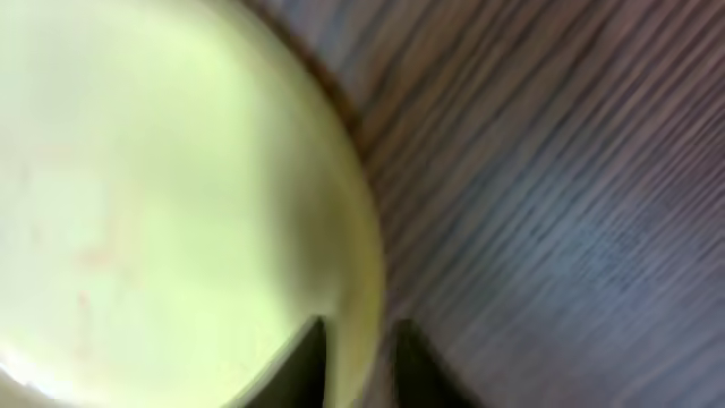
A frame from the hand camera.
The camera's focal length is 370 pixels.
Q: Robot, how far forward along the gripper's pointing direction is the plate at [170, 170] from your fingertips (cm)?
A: 3.1 centimeters
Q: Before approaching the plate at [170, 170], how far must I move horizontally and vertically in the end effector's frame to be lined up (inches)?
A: left by 2.2 inches, then up by 1.4 inches
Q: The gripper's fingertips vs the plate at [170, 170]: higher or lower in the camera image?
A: lower
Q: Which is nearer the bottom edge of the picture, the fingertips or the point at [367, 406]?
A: the point at [367, 406]
